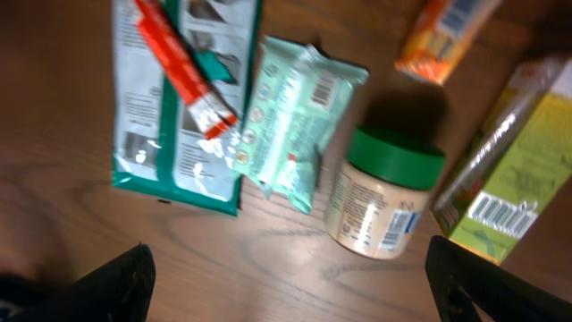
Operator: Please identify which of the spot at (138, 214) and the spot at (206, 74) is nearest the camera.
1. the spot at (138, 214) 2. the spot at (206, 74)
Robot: 2.
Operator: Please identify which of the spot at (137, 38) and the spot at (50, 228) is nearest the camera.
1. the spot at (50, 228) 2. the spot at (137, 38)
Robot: 2.
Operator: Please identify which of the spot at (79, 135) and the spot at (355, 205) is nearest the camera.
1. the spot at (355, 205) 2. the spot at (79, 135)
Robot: 1.
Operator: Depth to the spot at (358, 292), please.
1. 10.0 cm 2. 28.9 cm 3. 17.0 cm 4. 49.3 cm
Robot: 2.
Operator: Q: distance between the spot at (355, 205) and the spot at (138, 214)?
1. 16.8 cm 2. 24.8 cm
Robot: 2.
